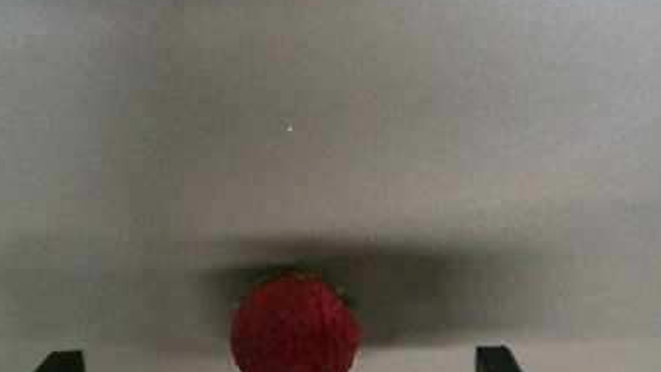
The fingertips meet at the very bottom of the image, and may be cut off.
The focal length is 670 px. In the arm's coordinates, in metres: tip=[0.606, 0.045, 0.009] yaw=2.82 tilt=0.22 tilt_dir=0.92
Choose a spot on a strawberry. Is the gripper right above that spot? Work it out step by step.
Strawberry: pixel (293, 331)
Where the gripper would land: (282, 362)
Offset right in the image ≈ 0.003 m
Offset up in the image ≈ 0.014 m
Image right, in the arm's axes = (cos(yaw), sin(yaw)) = (cos(2.82), sin(2.82)) = (-0.949, 0.316)
Image up, in the arm's axes = (-sin(yaw), cos(yaw)) = (-0.316, -0.949)
Move = offset right × image right + offset up × image up = 0.003 × (-0.949, 0.316) + 0.014 × (-0.316, -0.949) = (-0.007, -0.012) m
Goal = tip + move = (0.606, 0.045) + (-0.007, -0.012) = (0.599, 0.033) m
Distance to move = √((-0.007)² + (-0.012)²) = 0.014 m
Lined up (within 0.02 m)? 0.014 < 0.02, so yes
